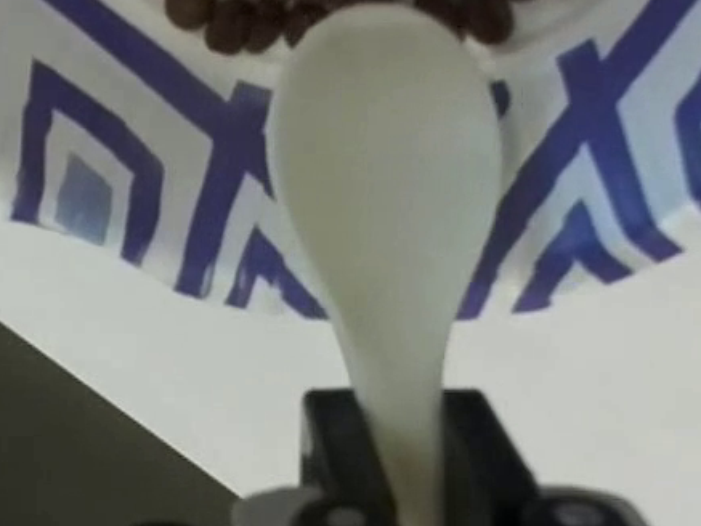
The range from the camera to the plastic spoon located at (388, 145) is 171 mm.
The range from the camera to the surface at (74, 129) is 190 mm.
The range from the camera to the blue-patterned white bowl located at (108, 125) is 193 mm.
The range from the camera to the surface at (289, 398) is 298 mm.
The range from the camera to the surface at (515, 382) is 287 mm.
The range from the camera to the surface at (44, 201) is 187 mm.
